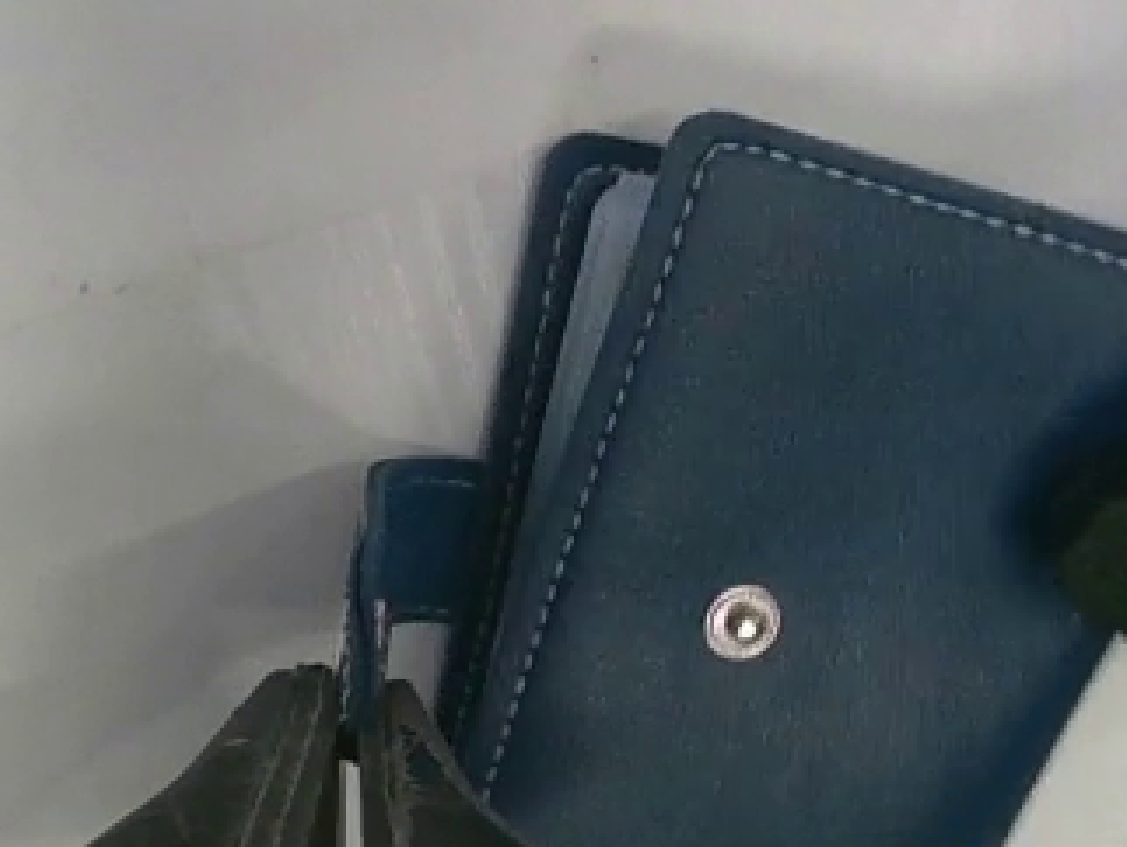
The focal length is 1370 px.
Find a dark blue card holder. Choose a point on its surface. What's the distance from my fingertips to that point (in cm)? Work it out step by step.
Where the fingertips would meet: at (332, 691), depth ~ 15.0 cm
Dark blue card holder: at (771, 652), depth ~ 15.4 cm
Forward = object depth - fingertip depth = 15.4 - 15.0 = 0.4 cm
Right of the fingertips ~ 5.0 cm
Down from the fingertips ~ -0.4 cm
Straight-line distance = sqrt(forward**2 + right**2 + down**2) = sqrt(0.4**2 + 5.0**2 + (-0.4)**2) = 5.0 cm
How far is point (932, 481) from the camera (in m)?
0.15
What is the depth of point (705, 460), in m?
0.14
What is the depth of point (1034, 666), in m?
0.16
